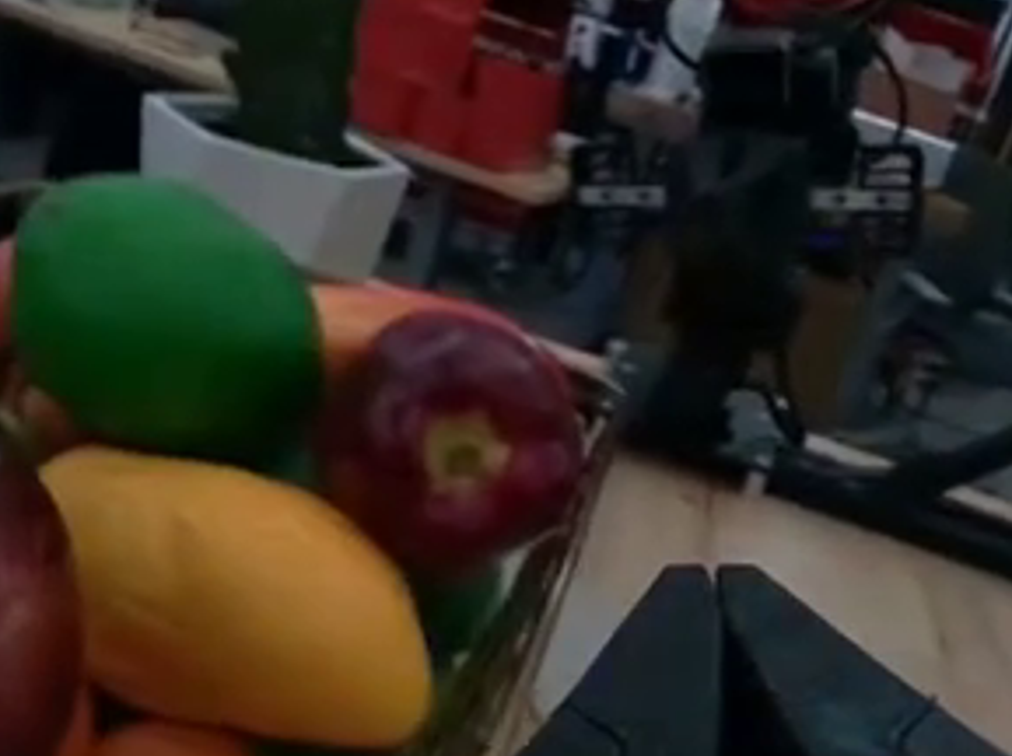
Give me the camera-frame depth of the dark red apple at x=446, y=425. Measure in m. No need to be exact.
About 0.25 m.

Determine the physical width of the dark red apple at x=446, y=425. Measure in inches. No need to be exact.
About 2 in.

